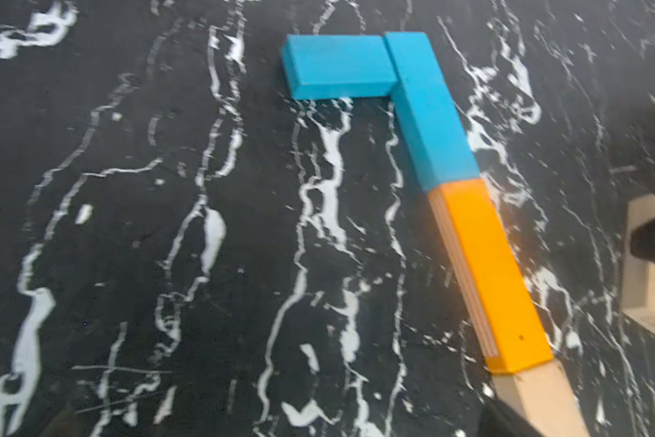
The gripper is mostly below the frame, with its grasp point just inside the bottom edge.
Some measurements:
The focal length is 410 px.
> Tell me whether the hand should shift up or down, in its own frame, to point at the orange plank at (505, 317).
Down.
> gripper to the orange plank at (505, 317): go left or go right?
Right.
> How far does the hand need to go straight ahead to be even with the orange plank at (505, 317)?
8.5 centimetres.
